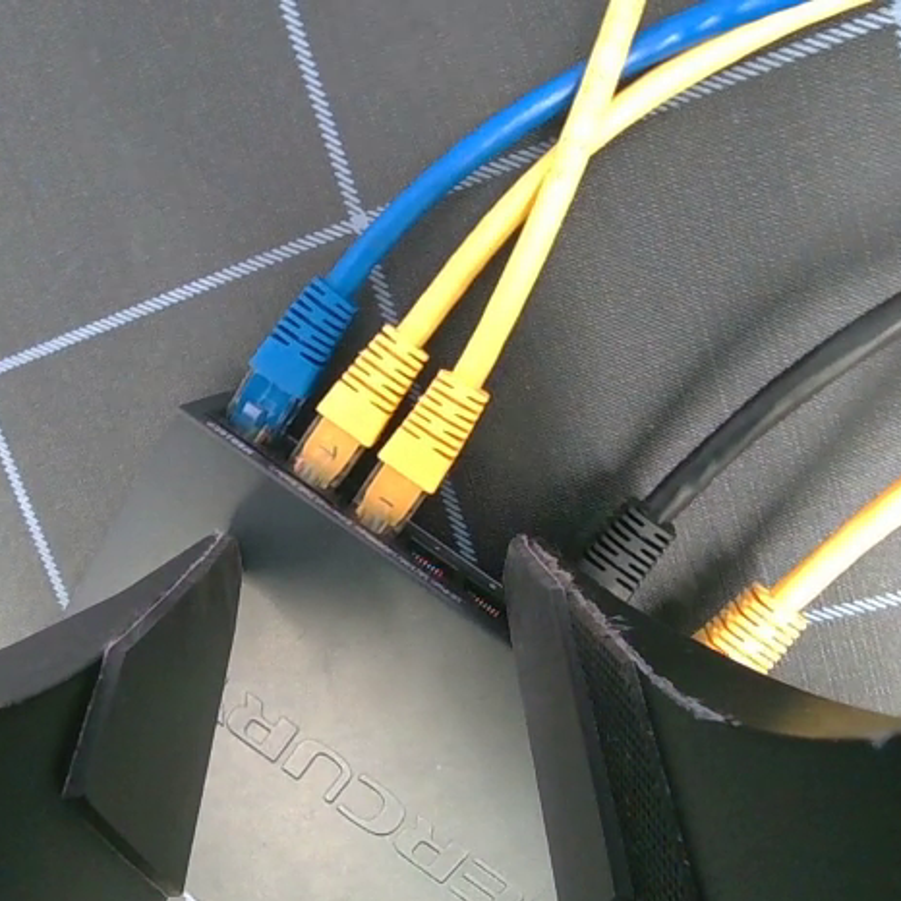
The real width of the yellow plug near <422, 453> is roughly 1.3 centimeters.
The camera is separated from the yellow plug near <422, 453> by 14.7 centimeters.
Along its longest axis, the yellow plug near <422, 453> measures 3.5 centimeters.
